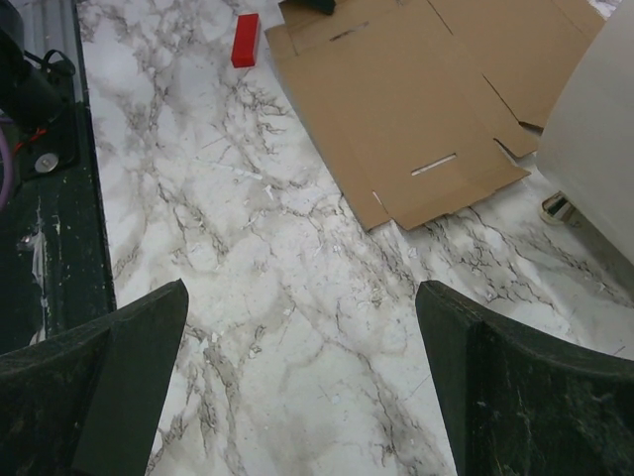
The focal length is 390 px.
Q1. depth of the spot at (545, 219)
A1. 0.343 metres

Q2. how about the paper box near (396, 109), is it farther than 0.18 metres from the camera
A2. yes

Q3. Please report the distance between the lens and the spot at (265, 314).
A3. 0.344 metres

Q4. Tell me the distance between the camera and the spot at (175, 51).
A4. 0.528 metres

